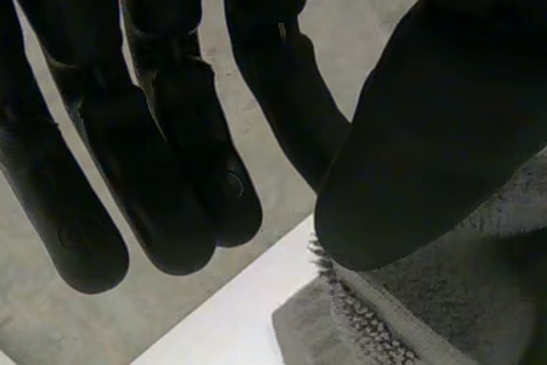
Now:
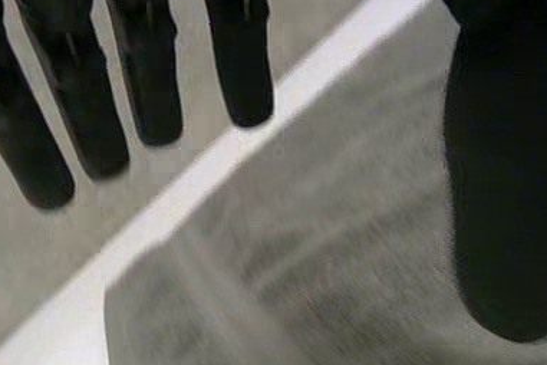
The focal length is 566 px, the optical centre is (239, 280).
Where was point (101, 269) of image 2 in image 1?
[232, 301]
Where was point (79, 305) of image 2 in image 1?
[210, 335]
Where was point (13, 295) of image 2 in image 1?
[146, 316]
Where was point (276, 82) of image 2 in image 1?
hidden
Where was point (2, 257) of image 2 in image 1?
[139, 280]
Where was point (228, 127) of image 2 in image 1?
hidden
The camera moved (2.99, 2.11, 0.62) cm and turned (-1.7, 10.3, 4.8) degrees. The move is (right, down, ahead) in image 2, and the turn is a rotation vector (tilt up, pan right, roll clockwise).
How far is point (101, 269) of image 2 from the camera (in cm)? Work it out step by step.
Same point in image 1: (232, 301)
Lens distortion: small
Without the rotation = (232, 301) rotated by (1.7, -10.3, -4.8) degrees = (130, 289)
Disparity in x = 130 − 101 = 29 px
Pixels from centre = 130 − 239 = -109 px
Depth = (focal length × move right − pixels from centre × move ahead) ÷ disparity = (566 × 2.99 − (-109) × 0.62) ÷ 29 = (1692.34 − (-67.58)) ÷ 29 = 1759.92 ÷ 29 = 60.7 cm
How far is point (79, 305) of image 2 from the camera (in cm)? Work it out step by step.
Same point in image 1: (210, 335)
Lens distortion: small
Without the rotation = (210, 335) rotated by (1.7, -10.3, -4.8) degrees = (110, 326)
Disparity in x = 110 − 79 = 31 px
Pixels from centre = 110 − 239 = -129 px
Depth = (focal length × move right − pixels from centre × move ahead) ÷ disparity = (566 × 2.99 − (-129) × 0.62) ÷ 31 = (1692.34 − (-79.98)) ÷ 31 = 1772.32 ÷ 31 = 57.2 cm
